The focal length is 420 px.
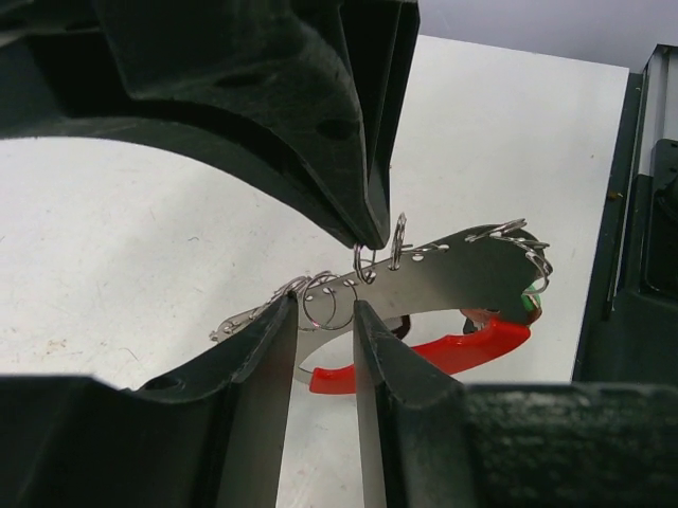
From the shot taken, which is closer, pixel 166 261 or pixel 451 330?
pixel 451 330

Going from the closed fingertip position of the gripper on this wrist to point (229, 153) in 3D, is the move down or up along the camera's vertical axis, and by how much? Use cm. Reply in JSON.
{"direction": "up", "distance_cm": 4.1}

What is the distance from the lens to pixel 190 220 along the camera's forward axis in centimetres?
39.3

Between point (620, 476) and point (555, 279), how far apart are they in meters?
0.34

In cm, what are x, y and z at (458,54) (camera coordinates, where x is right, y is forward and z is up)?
(16.3, 55.6, 27.5)

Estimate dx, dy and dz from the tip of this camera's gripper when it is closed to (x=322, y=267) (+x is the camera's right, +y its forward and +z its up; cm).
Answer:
(-0.7, 20.0, 1.0)

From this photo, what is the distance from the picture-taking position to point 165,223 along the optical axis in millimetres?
392

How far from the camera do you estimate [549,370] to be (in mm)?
283

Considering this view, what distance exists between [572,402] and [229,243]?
1.178ft

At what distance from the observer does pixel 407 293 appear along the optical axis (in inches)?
6.59

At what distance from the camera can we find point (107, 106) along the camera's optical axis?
0.06 m

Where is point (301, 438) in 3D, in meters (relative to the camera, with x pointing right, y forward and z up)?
(-0.023, 0.265, -0.115)

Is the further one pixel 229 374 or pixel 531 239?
pixel 531 239

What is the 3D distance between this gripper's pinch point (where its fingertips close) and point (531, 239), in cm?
8.0

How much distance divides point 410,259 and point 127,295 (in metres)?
0.27

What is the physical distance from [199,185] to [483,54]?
410 millimetres

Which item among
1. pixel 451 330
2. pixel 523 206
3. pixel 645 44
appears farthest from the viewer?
pixel 645 44

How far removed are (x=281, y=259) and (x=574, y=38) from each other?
0.52m

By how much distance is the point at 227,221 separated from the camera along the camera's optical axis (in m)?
0.39

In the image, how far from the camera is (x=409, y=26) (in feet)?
0.40

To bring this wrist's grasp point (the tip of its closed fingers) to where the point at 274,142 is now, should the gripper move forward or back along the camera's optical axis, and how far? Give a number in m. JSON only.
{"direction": "back", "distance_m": 0.052}

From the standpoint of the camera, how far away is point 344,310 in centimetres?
17.5

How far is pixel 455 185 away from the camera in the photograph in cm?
40.0

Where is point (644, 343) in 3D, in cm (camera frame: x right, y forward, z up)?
(21.7, 29.0, -6.0)

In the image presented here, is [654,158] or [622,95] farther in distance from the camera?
[622,95]

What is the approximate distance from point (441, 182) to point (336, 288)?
0.27m

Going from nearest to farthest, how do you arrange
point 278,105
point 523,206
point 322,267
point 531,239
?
point 278,105
point 531,239
point 322,267
point 523,206
